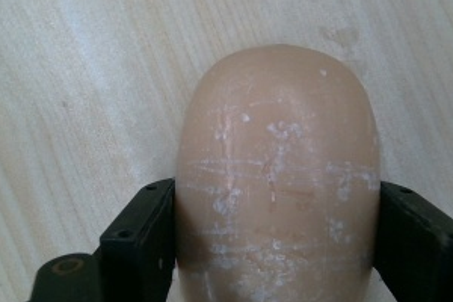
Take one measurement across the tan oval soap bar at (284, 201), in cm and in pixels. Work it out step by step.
Actual size ≈ 5.1 cm
Endpoints: (175, 201), (378, 201)
Apparent size = 378 - 175 = 203 px
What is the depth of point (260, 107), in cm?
7.4
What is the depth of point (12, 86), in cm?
10.6
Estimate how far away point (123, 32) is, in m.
0.10
